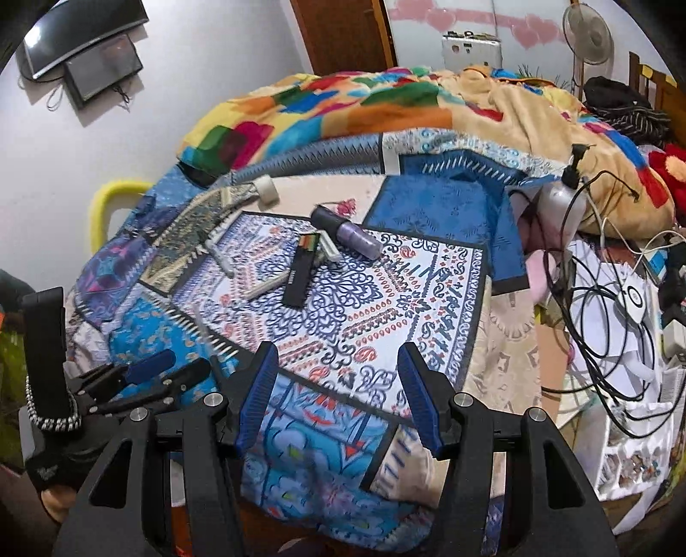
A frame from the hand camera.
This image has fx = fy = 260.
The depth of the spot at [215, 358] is 221 millimetres.
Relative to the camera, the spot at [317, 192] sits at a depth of 336 millimetres.
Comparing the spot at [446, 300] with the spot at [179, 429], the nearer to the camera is the spot at [179, 429].
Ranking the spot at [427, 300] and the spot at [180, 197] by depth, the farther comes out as the spot at [180, 197].
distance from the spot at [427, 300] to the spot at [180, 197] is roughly 733 millimetres
